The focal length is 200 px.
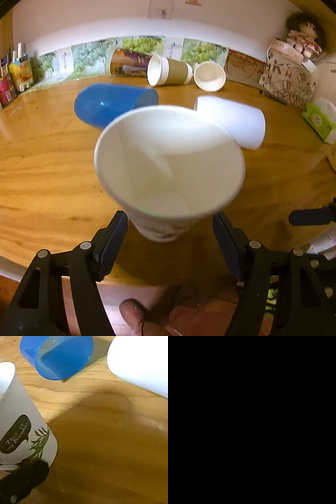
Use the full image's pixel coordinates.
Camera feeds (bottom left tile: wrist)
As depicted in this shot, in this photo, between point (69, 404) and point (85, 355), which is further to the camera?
point (85, 355)

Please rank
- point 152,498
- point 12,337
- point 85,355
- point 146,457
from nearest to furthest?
point 152,498, point 146,457, point 85,355, point 12,337

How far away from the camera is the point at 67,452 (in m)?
0.169

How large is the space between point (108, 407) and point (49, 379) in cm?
8.3

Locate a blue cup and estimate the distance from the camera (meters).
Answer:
(58, 351), 0.207 meters

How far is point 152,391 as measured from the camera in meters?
0.158

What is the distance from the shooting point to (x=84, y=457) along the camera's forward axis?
0.160 m

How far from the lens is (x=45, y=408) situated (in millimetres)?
216

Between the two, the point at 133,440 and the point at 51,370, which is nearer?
the point at 133,440

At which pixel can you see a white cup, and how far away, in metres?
[167, 364], 0.132 metres

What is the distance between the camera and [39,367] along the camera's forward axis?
0.682ft

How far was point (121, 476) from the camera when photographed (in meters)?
0.138

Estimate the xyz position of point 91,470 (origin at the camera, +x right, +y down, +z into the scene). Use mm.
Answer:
(6, 39, 151)

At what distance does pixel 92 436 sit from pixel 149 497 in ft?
0.236

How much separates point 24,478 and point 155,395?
0.133m

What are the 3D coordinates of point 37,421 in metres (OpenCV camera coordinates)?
(-0.033, 0.000, 0.139)

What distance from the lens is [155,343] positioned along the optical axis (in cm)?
14.2

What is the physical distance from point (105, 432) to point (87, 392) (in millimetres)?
57

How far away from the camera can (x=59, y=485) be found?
0.153m
